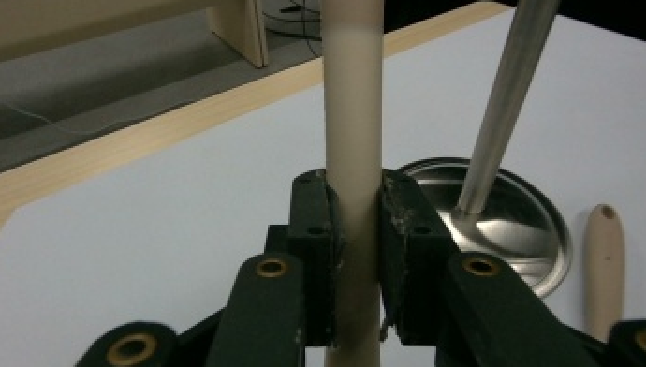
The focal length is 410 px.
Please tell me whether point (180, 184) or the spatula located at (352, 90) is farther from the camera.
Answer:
point (180, 184)
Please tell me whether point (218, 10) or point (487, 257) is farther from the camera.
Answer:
point (218, 10)
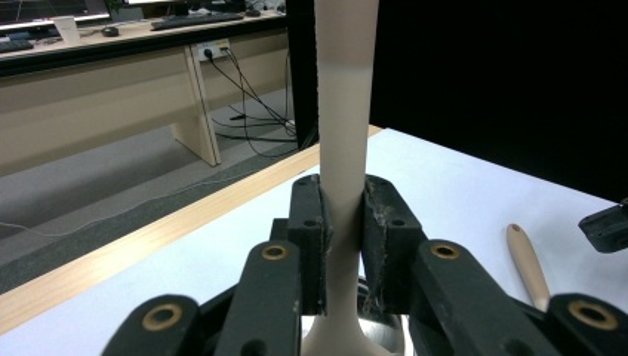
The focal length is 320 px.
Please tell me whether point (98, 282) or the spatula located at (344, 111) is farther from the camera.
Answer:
point (98, 282)
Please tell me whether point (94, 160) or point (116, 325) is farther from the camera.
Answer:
point (94, 160)
